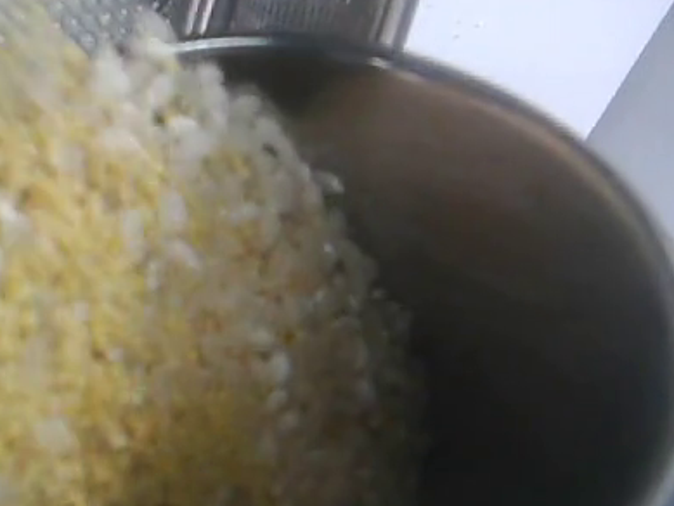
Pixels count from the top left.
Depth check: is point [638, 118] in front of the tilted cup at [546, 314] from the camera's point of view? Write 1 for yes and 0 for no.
0

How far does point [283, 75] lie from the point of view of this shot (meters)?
0.105

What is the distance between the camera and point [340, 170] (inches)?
4.4

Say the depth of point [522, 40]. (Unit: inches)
14.2

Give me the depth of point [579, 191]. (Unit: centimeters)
9.8

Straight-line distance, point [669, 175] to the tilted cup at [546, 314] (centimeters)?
91.9

